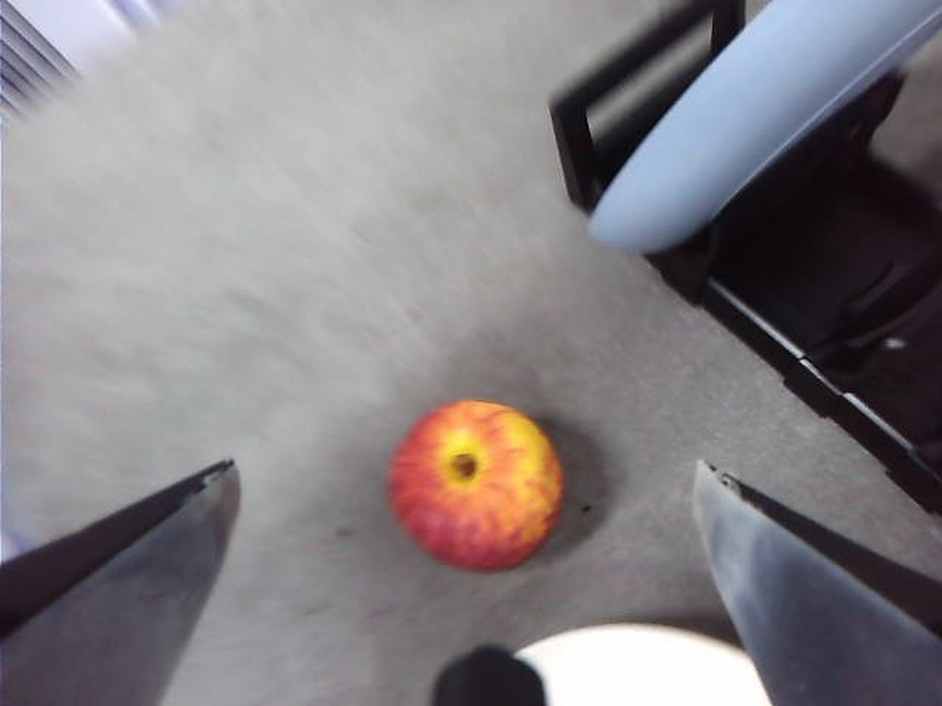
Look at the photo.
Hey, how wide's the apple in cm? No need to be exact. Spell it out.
seven centimetres
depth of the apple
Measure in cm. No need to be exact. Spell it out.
twenty-six centimetres
